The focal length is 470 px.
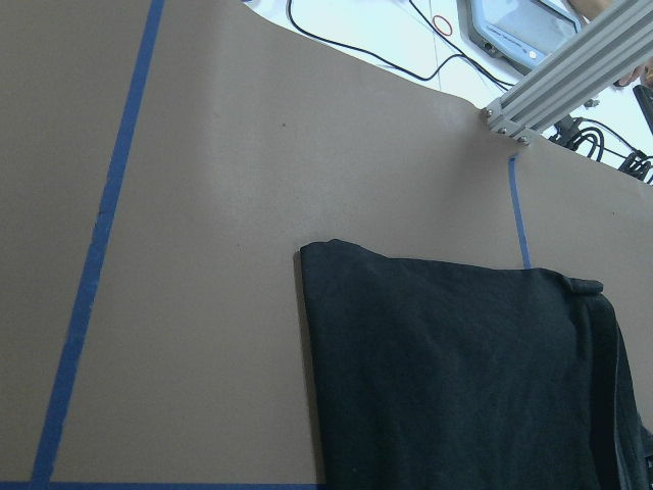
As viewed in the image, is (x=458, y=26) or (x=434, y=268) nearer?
(x=434, y=268)

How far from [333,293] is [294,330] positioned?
4.2 centimetres

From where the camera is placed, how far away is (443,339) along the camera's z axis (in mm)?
392

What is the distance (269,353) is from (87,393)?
11.4 cm

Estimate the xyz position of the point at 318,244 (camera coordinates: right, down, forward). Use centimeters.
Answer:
(-0.7, -0.3, 37.4)

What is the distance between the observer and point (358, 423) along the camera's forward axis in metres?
0.330

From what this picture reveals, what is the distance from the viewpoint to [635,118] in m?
1.005

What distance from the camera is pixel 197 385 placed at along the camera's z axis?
299 mm

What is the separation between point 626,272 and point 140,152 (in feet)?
1.839

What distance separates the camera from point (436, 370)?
37.5cm

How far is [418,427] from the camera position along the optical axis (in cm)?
34.7

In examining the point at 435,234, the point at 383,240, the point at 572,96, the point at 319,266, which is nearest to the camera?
the point at 319,266

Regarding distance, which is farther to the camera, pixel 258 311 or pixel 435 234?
pixel 435 234

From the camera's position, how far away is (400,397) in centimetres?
35.1

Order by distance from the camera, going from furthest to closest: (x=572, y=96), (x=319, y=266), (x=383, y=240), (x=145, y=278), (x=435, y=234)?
(x=572, y=96) > (x=435, y=234) > (x=383, y=240) > (x=319, y=266) > (x=145, y=278)

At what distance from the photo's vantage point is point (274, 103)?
41.7cm

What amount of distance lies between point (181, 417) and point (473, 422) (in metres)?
0.224

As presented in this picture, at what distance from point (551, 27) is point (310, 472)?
37.41 inches

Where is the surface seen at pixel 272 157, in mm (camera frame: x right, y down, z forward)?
(-45, -75, 394)

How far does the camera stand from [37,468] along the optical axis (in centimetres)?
24.7

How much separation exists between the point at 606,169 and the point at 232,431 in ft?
1.979

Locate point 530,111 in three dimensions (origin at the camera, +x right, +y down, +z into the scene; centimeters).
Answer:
(22.3, -15.0, 52.1)
